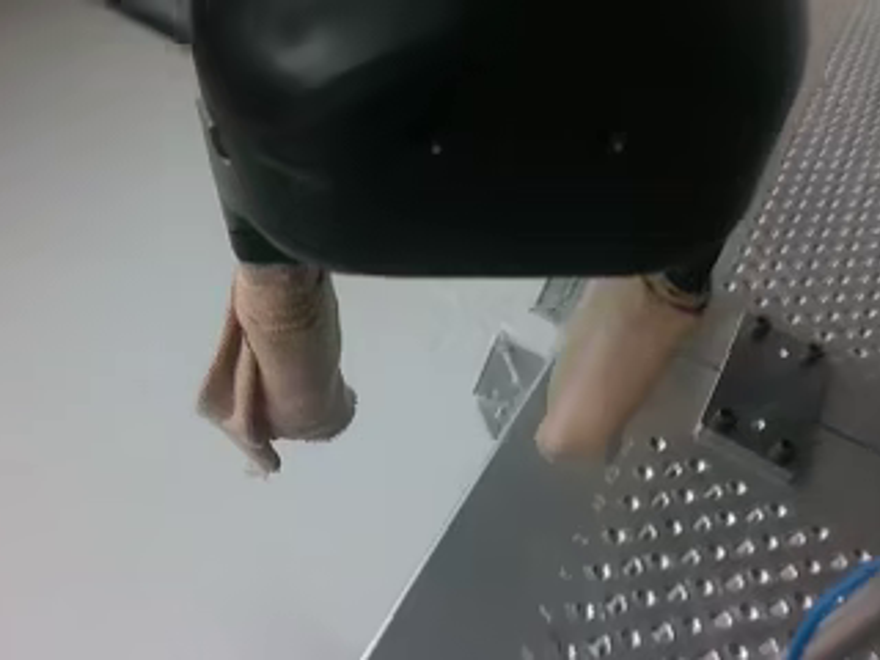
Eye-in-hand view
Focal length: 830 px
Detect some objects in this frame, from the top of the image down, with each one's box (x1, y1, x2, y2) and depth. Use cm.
1. metal bracket: [698, 316, 828, 481]; 42.1 cm
2. metal bracket: [473, 333, 544, 440]; 43.2 cm

